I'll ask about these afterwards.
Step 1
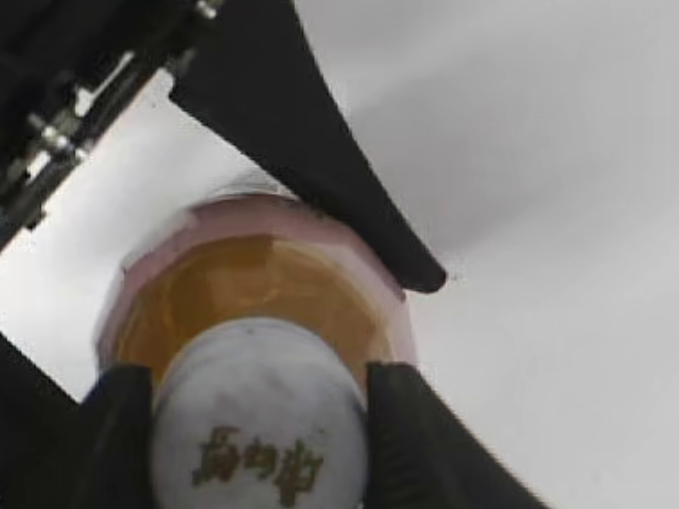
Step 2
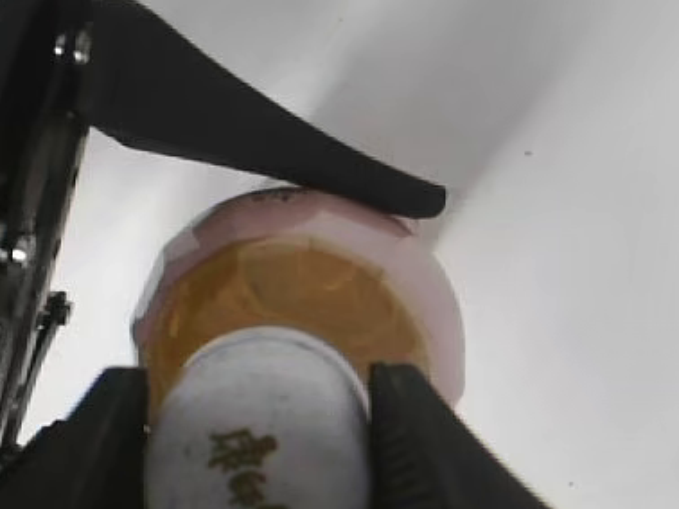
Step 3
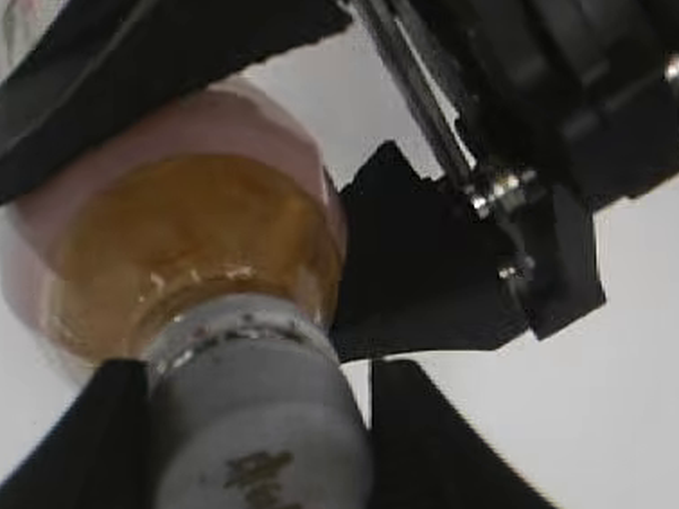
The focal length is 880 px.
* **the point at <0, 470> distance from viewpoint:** 0.35 m
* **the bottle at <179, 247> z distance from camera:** 0.13 m
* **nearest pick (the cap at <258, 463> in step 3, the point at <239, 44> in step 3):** the cap at <258, 463> in step 3
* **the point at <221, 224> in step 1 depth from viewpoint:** 0.16 m
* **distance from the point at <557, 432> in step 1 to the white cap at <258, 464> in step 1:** 0.26 m
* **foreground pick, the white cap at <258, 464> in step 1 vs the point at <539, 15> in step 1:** the white cap at <258, 464> in step 1
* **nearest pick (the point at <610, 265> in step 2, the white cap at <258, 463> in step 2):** the white cap at <258, 463> in step 2
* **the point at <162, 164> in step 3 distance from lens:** 0.13 m
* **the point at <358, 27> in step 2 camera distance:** 0.31 m
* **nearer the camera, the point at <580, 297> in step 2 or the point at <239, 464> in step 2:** the point at <239, 464> in step 2
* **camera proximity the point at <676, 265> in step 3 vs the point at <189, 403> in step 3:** the point at <189, 403> in step 3
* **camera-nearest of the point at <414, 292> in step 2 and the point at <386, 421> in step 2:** the point at <386, 421> in step 2
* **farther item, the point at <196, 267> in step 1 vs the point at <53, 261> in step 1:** the point at <53, 261> in step 1
